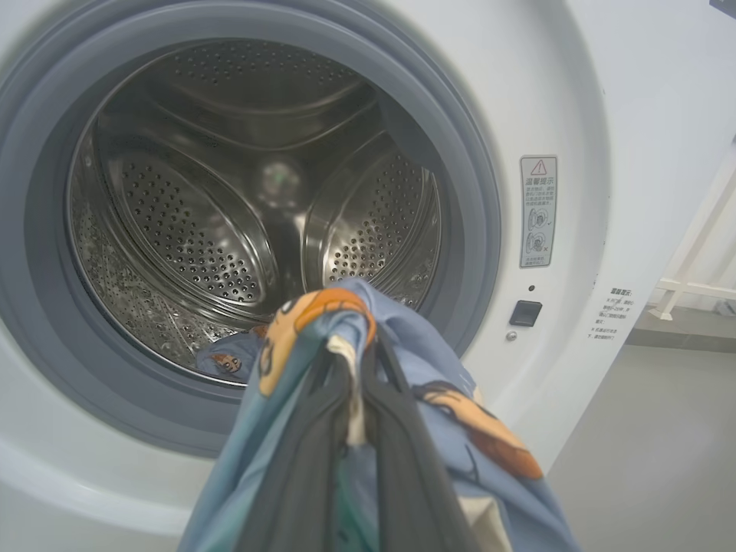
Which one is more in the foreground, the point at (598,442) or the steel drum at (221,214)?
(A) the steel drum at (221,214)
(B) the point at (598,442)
(A) the steel drum at (221,214)
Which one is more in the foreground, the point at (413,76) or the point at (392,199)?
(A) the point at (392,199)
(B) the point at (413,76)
(B) the point at (413,76)
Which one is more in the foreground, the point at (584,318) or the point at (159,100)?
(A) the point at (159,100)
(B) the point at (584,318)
(B) the point at (584,318)
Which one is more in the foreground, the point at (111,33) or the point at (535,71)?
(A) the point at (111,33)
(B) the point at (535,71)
(A) the point at (111,33)
